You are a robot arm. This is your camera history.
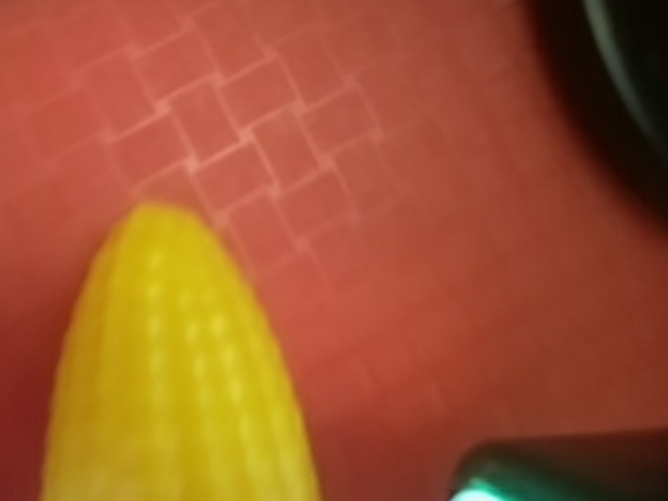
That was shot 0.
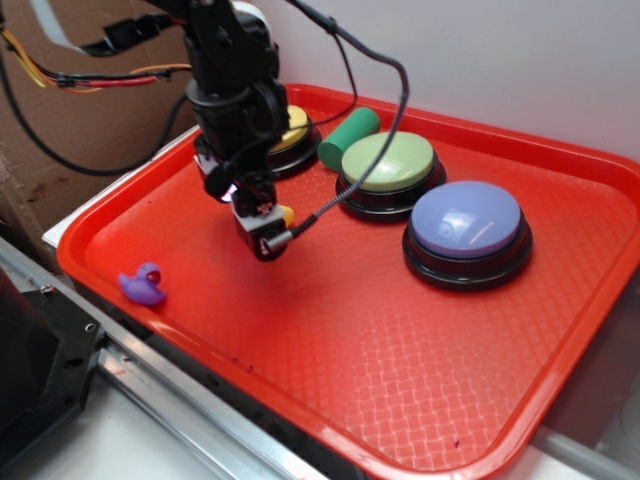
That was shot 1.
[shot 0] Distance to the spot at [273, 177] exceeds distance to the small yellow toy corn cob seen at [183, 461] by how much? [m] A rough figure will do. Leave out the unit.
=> 0.03
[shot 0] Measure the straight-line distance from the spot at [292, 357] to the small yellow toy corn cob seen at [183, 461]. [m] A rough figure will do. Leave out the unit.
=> 0.03
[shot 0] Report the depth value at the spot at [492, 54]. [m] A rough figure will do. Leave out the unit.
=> 0.10
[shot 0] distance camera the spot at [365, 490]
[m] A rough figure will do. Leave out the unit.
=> 0.09
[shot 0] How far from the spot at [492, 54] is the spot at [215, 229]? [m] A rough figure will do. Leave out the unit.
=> 0.05
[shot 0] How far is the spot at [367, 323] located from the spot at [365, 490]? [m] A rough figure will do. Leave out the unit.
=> 0.02
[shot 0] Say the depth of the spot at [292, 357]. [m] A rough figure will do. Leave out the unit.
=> 0.08
